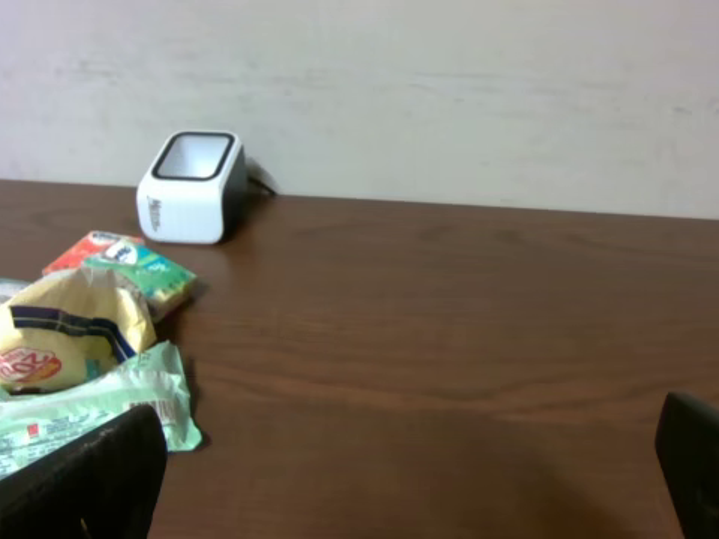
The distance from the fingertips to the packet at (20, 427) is 27.4 cm.
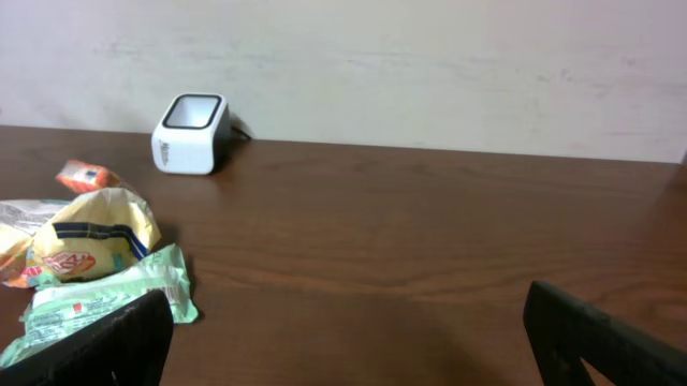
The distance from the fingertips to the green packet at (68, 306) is 26.4 cm.
